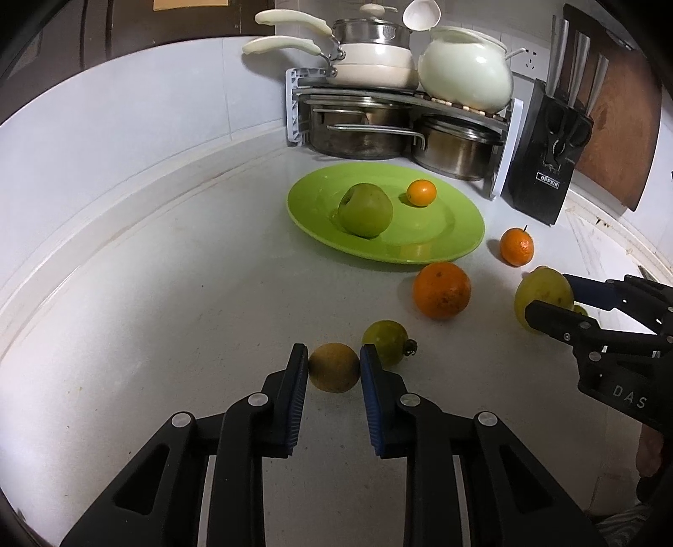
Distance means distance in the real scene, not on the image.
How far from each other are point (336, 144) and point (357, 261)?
285 millimetres

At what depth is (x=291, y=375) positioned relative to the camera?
0.091 meters

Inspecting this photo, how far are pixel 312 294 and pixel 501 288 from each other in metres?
0.171

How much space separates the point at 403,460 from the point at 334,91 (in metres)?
0.474

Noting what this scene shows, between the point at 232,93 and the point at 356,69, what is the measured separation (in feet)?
0.687

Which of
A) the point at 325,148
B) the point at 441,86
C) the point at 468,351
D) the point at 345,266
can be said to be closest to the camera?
the point at 468,351

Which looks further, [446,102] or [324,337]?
[446,102]

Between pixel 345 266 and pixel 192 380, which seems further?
pixel 345 266

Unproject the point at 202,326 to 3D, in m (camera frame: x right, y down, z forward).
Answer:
(-0.097, 0.030, 0.172)

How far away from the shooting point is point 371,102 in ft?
1.074

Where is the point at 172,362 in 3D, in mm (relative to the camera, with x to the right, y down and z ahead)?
(-113, 53, 149)

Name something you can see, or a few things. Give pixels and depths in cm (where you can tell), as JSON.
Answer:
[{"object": "green plate", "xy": [458, 248], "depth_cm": 21.4}, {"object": "white counter", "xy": [168, 294], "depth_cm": 19.2}, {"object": "black knife block", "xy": [547, 172]}, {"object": "small brown fruit", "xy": [334, 366], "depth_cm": 11.1}, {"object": "green apple", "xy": [366, 211], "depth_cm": 21.2}, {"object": "large orange", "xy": [440, 288], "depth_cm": 15.9}]

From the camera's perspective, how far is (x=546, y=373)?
5.55 inches

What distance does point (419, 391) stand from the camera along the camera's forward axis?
14.2 centimetres

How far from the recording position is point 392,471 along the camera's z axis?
0.109m

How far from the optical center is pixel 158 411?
0.403 feet

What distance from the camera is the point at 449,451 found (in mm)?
52

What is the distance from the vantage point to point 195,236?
251 millimetres
